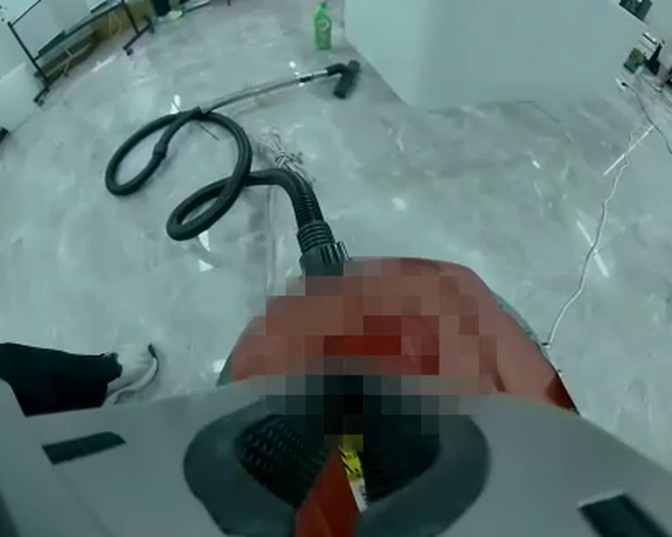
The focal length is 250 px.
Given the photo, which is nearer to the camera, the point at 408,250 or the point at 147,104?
the point at 408,250

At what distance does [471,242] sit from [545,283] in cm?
25.1

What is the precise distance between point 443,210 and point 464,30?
1.902 feet

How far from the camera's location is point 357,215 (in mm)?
649

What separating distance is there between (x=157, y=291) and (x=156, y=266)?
7.6 centimetres

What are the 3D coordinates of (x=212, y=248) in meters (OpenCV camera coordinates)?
(-0.338, -0.049, 0.641)

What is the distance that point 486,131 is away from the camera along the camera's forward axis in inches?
29.55

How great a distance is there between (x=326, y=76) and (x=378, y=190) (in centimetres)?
58.7

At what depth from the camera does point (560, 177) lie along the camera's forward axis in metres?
0.682

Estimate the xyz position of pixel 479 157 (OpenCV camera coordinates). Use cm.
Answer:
(48.2, -36.0, 70.8)

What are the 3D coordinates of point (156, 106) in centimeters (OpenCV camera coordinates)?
(-87.1, -74.4, 88.9)

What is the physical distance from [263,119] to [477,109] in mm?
849

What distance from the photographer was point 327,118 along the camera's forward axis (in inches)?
30.90

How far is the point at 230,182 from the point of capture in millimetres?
563

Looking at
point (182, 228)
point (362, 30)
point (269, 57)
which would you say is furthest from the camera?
point (269, 57)

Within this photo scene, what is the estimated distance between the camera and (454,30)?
501 mm

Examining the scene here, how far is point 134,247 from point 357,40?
131.1cm

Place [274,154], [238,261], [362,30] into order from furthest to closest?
[362,30] > [274,154] > [238,261]

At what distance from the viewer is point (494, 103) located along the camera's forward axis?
80.7 centimetres

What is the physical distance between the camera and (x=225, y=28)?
120.0cm

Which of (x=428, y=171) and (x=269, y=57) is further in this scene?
(x=269, y=57)

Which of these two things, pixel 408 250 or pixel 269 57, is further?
pixel 269 57

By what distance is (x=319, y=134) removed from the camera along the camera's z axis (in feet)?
2.485
